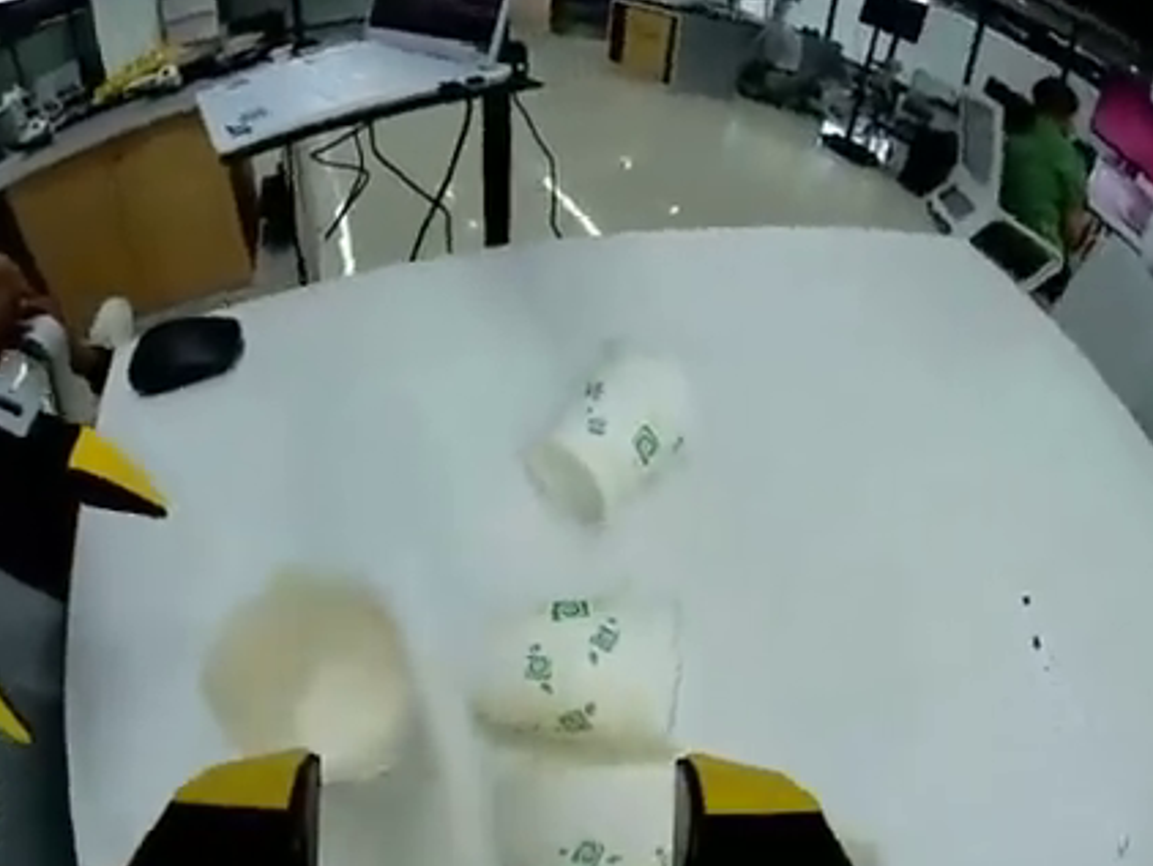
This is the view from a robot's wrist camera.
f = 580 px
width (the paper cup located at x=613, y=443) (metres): 0.060
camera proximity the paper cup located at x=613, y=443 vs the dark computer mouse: paper cup
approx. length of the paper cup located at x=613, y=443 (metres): 0.102
